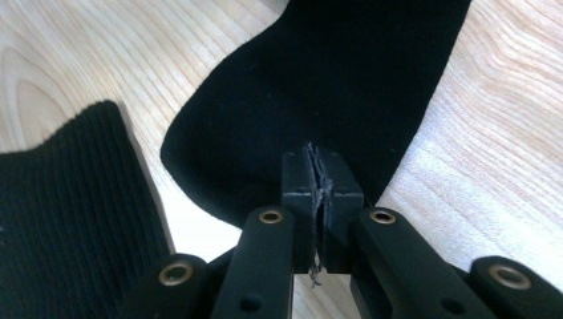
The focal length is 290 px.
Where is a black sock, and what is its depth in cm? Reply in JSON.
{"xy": [329, 81], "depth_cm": 11.0}
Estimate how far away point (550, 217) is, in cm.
9.8
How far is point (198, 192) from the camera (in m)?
0.110
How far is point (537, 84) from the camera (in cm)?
11.1
